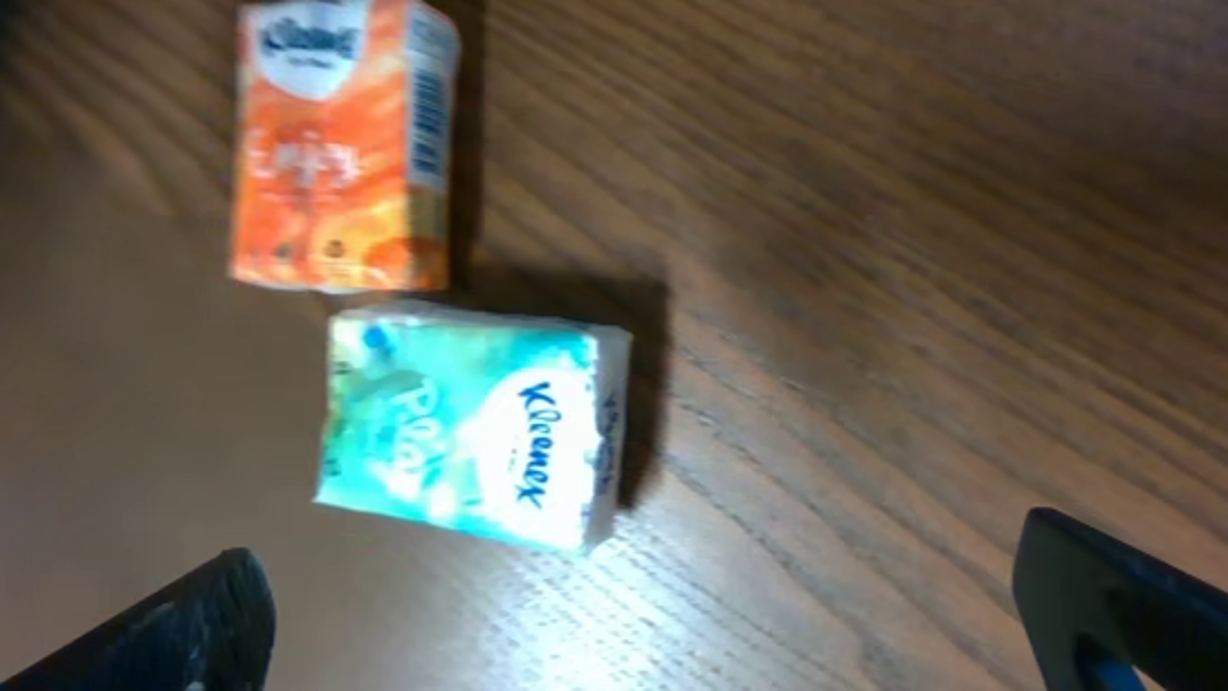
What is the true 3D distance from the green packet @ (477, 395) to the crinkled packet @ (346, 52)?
approx. 9.4cm
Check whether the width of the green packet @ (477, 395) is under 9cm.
yes
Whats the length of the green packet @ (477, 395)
approx. 7.4cm
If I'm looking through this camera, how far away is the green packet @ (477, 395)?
approx. 16.6cm
